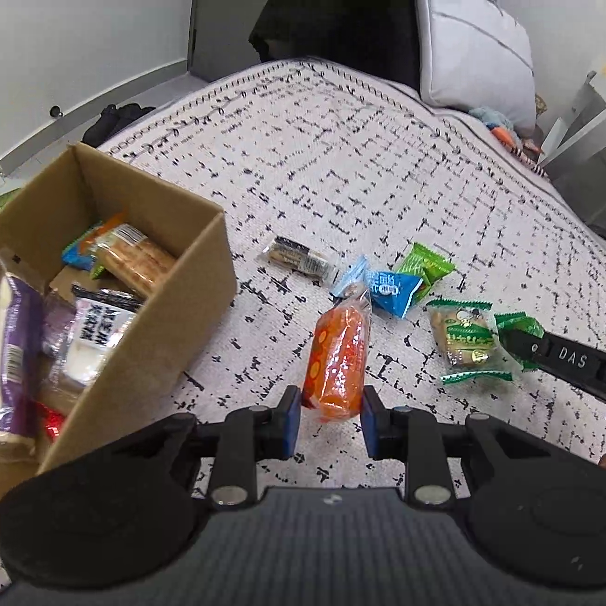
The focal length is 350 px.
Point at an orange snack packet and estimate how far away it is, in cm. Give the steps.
Position in the image: (337, 359)
Endpoints: (311, 347), (367, 355)
Size in the image = sqrt((367 - 311)**2 + (355 - 347)**2) = 57 px
Real size ~ 2.5 cm
Distance = focal length * real size / size in the image = 350 * 2.5 / 57 = 15.4 cm
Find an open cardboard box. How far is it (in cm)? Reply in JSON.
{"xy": [162, 336], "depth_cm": 16.5}
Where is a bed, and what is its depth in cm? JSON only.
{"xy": [381, 154], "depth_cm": 39.2}
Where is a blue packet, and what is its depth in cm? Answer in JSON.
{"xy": [389, 291], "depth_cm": 26.3}
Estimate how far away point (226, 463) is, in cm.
7.1
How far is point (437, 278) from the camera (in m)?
0.30
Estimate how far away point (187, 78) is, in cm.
120.7
